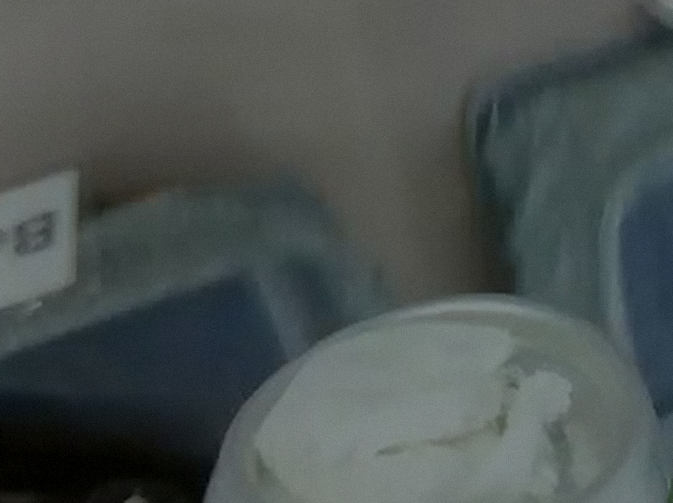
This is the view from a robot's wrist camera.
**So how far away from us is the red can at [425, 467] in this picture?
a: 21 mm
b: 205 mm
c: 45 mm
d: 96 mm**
d

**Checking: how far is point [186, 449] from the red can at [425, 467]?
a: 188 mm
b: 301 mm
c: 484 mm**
b

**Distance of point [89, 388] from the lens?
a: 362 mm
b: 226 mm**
a

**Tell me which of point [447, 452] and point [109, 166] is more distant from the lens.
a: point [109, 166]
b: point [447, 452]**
a

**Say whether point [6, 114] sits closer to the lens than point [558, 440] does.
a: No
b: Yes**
a

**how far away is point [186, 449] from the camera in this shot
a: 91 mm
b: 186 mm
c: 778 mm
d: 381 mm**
d

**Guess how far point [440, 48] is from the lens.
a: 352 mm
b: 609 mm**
a

